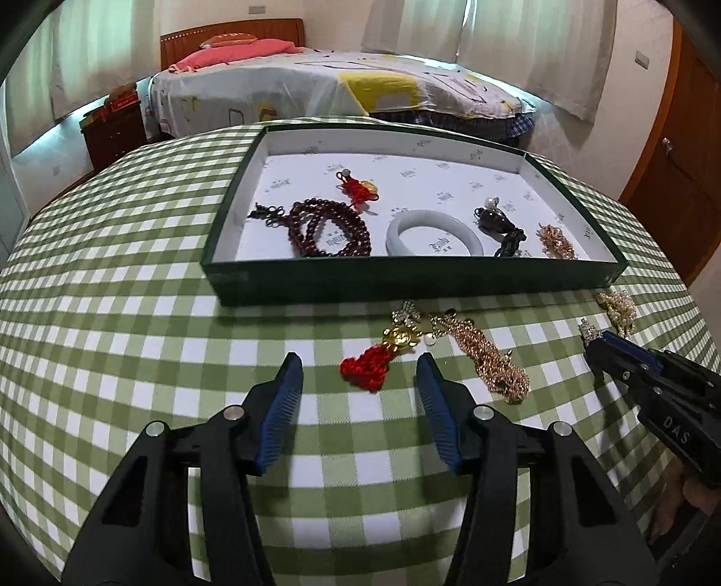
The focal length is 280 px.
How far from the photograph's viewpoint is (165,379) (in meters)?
0.112

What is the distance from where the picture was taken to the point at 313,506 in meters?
0.087

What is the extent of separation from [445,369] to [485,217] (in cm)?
13.9

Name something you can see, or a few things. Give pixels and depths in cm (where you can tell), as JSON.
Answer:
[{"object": "bed", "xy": [361, 86], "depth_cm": 41.0}, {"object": "gold chain", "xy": [491, 361]}, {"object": "white bangle", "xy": [433, 232]}, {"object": "red tassel charm", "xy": [371, 371], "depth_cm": 12.3}, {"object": "dark nightstand", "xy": [115, 131]}, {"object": "dark red bead bracelet", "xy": [329, 228]}]

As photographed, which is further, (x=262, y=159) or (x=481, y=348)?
(x=262, y=159)

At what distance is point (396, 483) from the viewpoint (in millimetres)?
96

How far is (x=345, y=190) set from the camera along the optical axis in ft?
0.712

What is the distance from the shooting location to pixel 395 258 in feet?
0.422

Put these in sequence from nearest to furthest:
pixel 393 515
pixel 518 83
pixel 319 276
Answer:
pixel 393 515
pixel 319 276
pixel 518 83

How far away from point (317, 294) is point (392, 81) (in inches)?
21.07

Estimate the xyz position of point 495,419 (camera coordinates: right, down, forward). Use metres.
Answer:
(0.041, 0.039, 0.071)

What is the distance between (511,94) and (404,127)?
1426mm

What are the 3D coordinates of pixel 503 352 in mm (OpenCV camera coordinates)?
(83, 36, 143)

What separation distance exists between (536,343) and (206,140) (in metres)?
0.429

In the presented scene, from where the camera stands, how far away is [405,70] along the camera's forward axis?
0.692m

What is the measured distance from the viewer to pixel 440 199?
0.236 meters

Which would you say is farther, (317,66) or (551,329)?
(317,66)

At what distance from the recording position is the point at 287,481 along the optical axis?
0.093 metres
